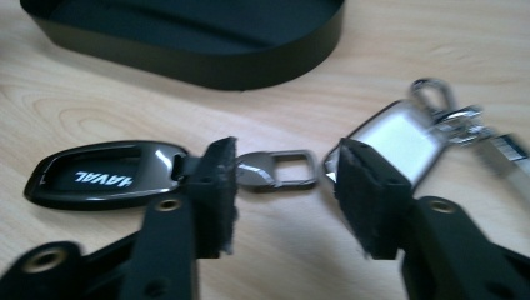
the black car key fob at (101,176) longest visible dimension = 8.2 centimeters
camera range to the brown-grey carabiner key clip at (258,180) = 13.6 centimeters
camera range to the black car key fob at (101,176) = 14.1 centimeters
